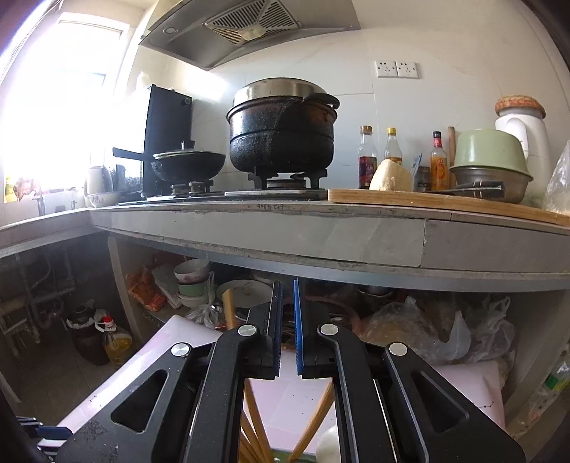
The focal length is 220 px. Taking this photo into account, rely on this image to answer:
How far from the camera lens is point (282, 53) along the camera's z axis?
2.525 feet

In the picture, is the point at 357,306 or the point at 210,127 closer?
the point at 357,306

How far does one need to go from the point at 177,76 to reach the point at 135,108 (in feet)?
1.546

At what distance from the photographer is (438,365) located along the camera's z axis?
300mm

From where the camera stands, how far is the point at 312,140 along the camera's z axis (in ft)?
1.439

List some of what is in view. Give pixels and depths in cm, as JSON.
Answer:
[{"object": "black pot", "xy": [281, 132], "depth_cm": 41.5}, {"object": "concrete counter", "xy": [321, 232], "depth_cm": 26.3}]

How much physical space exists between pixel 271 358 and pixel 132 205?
1.969ft

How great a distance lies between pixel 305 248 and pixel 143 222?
0.397 meters

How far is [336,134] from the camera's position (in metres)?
0.762

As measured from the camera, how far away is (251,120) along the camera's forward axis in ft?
1.381

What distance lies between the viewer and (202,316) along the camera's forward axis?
2.022 ft

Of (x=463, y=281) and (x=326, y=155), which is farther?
(x=326, y=155)

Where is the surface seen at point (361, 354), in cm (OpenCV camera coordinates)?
(2.4, 4.1, 6.4)

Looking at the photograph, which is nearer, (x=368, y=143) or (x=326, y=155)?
(x=326, y=155)

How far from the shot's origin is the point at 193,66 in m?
0.990

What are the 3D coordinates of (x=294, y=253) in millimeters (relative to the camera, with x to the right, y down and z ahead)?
(4, 24, 281)

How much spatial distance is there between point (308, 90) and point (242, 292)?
25.73 inches

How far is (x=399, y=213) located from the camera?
222 millimetres
